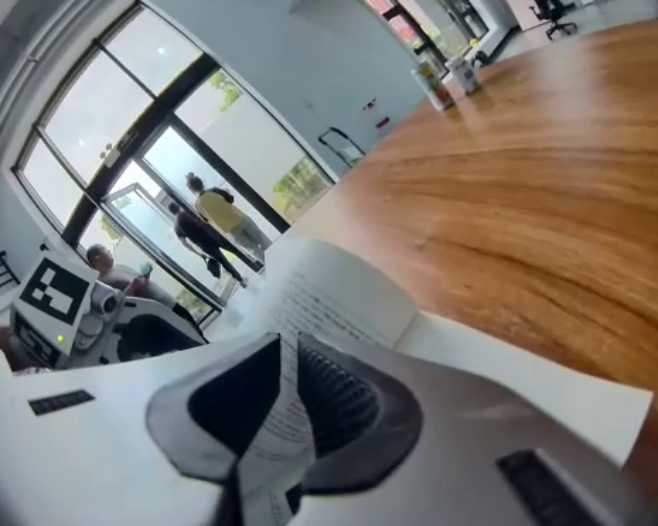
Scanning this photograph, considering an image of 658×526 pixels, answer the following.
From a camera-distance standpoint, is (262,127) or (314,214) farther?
(262,127)

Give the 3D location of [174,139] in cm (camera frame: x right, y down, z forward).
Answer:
(-200.4, -161.4, 205.5)

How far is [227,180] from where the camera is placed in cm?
244.3

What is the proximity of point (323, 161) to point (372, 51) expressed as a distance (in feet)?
6.003

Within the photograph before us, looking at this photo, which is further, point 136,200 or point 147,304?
point 136,200

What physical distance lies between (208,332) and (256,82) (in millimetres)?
3573

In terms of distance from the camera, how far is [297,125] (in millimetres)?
2276

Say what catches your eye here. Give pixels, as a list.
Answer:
- printed page (340, 294)

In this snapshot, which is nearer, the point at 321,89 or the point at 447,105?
the point at 447,105

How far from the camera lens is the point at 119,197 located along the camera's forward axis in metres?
2.033

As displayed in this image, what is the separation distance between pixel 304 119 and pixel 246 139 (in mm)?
824

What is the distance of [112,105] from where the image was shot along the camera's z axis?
147.9 cm

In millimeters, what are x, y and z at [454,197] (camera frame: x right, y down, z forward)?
(186, -89, 289)

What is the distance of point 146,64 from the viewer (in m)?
1.453

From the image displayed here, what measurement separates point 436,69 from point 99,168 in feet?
18.921

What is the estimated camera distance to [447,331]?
151mm

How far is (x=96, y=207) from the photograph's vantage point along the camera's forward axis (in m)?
1.899

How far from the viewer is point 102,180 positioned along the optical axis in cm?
179.2
